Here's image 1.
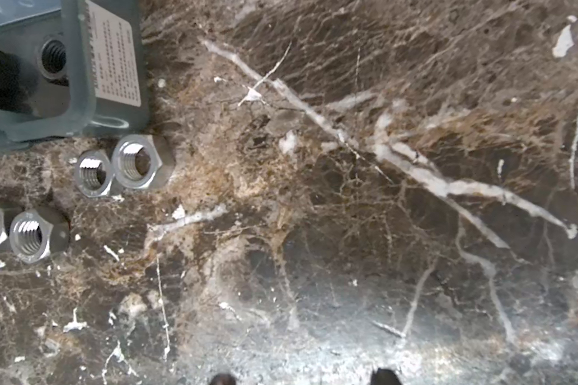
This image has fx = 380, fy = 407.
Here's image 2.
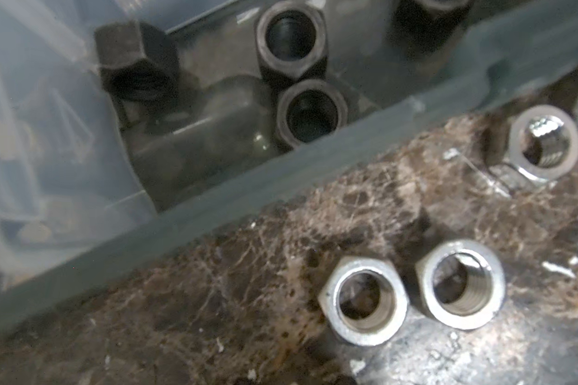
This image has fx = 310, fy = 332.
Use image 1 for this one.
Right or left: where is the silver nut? Left.
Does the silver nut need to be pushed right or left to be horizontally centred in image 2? Left.
